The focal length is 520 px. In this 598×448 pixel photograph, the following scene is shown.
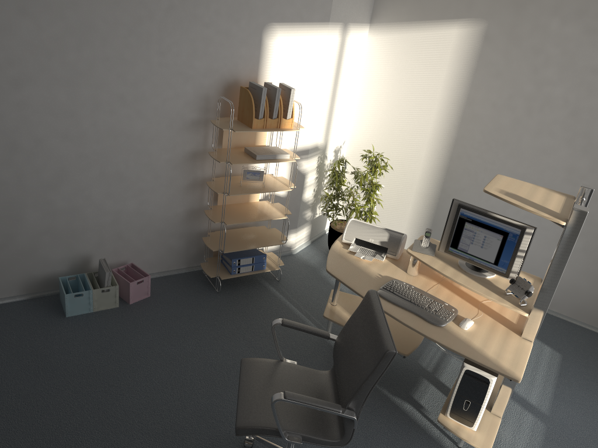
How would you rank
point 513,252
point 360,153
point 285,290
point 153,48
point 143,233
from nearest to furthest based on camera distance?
1. point 513,252
2. point 153,48
3. point 143,233
4. point 285,290
5. point 360,153

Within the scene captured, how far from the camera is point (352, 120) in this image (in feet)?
17.1

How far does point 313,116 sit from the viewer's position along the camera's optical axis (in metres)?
4.51

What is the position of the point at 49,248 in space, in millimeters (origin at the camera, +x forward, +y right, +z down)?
(3795, -1825, 178)

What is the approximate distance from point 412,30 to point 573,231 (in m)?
2.67

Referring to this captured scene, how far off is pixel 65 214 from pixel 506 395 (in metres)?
3.22

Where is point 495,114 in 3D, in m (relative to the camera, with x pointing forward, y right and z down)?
(4.49, 1.70, -0.95)

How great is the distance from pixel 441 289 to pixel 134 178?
2.36 metres

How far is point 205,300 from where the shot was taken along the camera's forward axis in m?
4.16

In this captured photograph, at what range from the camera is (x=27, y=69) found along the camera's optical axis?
323cm

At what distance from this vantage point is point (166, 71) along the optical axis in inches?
145

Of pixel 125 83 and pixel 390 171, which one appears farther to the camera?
pixel 390 171

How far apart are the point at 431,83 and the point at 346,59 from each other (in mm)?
810

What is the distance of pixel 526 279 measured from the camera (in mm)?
3344

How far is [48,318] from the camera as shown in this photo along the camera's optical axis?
3.68 m

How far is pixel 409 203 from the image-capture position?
5157mm

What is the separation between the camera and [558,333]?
14.6 feet

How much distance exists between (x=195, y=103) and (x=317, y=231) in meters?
2.08

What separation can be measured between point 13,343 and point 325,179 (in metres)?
3.03

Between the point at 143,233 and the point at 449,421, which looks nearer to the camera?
the point at 449,421

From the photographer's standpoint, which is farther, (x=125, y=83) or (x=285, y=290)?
(x=285, y=290)

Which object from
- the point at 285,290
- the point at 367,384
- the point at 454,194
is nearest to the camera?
the point at 367,384

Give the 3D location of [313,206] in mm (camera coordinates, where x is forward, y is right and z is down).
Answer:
(5143, 148, -171)
